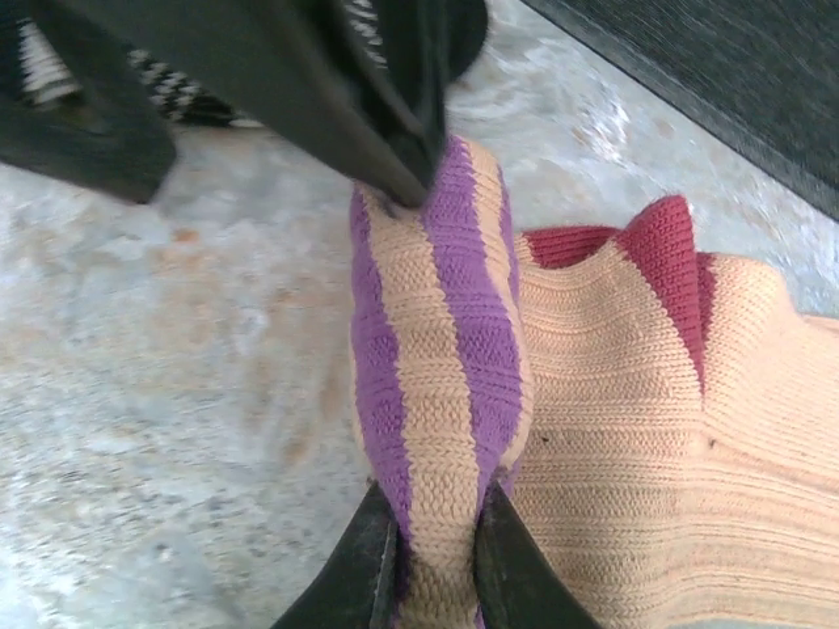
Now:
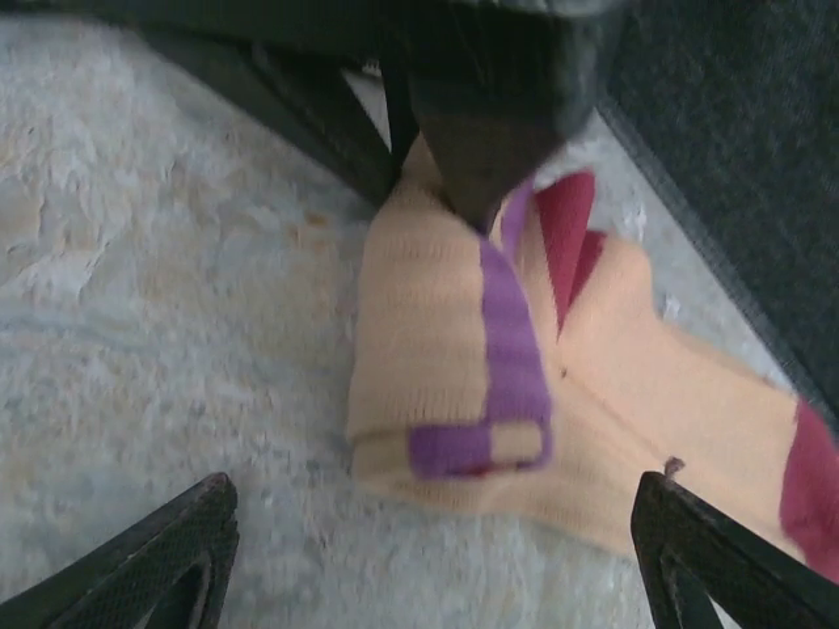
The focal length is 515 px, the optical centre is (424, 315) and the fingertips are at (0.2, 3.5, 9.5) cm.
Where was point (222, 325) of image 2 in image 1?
[87, 376]
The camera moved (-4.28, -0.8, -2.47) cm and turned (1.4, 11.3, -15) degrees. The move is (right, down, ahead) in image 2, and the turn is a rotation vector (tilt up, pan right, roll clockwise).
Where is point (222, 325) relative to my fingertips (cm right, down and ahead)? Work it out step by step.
In image 1: (87, 376)
Lens distortion: small
Corrected for the turn = (87, 376) rotated by (-1.4, -11.3, 15) degrees = (-89, 280)
Shift in x = -89 - 222 = -311 px
Pixels from centre = -89 - 424 = -513 px
Depth = (focal length * move right - pixels from centre * move ahead) / shift = (515 * (-4.28) - (-513) * (-2.47)) / (-311) = (-2204.2 - 1267.11) / (-311) = -3471.31 / (-311) = 11.2 cm
Right of the camera = (x - centre x) * depth / focal length = (222 - 424) * 11.2 / 515 = -4.4 cm
Down from the camera = (y - centre y) * depth / focal length = (325 - 315) * 11.2 / 515 = 0.2 cm
From the fingertips = (right, down, depth) - fingertips = (-4.4, 0.2, 11.2) - (0.2, 3.5, 9.5) = (-4.6, -3.3, 1.7) cm
Between the fingers? no
